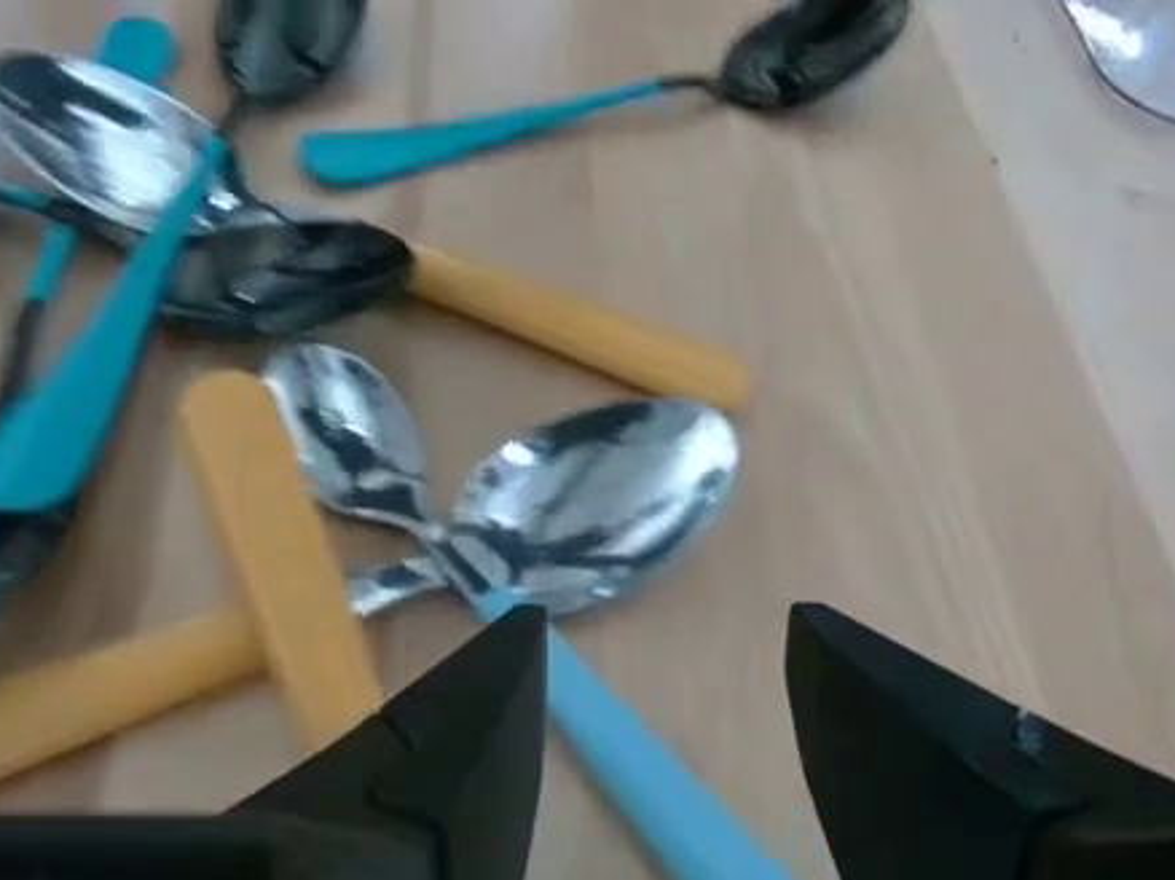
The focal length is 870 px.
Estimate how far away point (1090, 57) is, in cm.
33.3
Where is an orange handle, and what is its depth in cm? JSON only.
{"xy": [312, 639], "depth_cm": 15.2}
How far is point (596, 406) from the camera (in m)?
0.206
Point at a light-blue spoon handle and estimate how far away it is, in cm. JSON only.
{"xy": [30, 457], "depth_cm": 16.4}
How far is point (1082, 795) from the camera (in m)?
0.061
